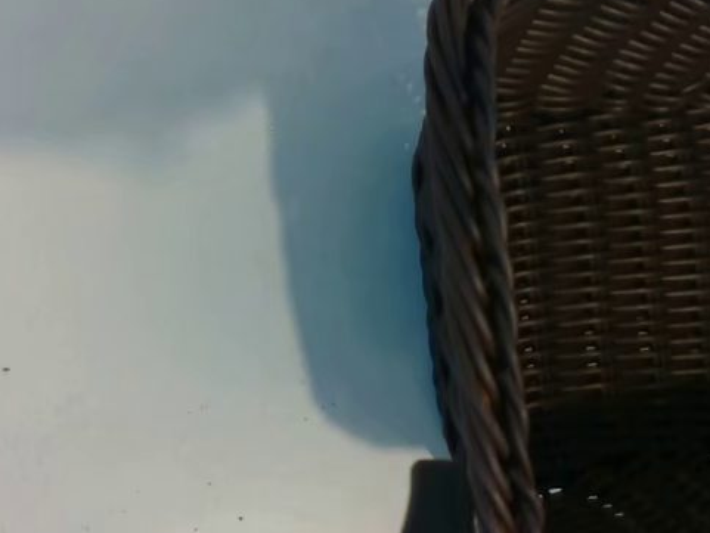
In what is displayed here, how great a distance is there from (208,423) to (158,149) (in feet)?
0.299

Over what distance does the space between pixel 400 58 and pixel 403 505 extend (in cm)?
16.0

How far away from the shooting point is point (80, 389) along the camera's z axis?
24.1 centimetres

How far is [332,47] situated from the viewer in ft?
0.873

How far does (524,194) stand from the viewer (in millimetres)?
271

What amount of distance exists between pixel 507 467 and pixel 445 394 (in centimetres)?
7.5

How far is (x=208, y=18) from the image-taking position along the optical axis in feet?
0.831

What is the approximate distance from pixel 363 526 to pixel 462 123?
0.154 metres

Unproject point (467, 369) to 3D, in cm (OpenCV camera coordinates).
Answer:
(2.8, 2.5, 18.8)

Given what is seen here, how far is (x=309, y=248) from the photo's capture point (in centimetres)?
26.3

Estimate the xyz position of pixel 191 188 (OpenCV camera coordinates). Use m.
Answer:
(-0.054, -0.026, 0.251)

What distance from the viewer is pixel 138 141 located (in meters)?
0.246

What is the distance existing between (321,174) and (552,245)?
0.284ft

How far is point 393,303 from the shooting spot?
273 millimetres

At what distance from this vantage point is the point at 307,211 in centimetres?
26.3

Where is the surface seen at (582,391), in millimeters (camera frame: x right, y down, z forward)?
(82, 45, 279)

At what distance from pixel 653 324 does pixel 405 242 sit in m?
0.097

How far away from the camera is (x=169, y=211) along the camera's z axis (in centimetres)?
24.9
